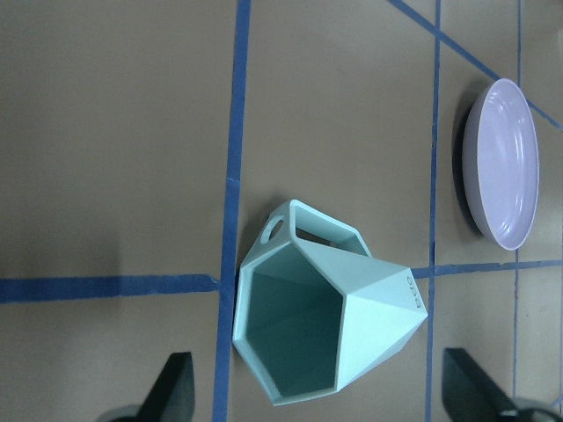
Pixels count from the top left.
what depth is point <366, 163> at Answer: 13 inches.
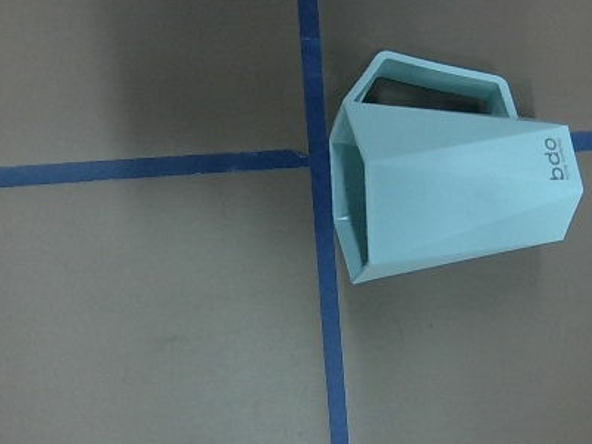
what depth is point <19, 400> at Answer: 14 inches.
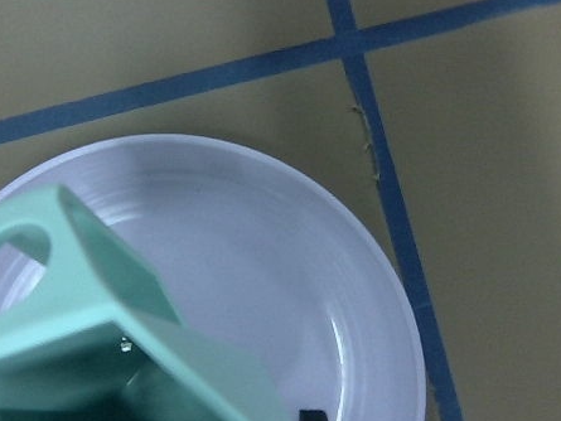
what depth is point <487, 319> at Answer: 10 inches.
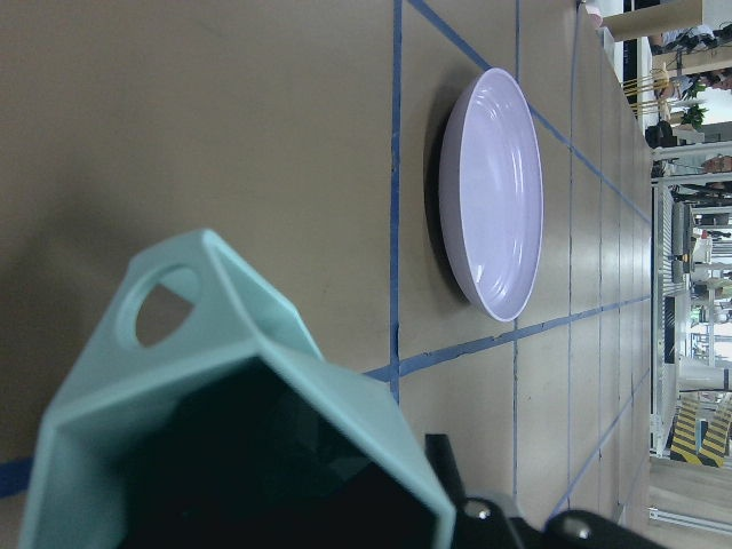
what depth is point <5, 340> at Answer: 6 inches.
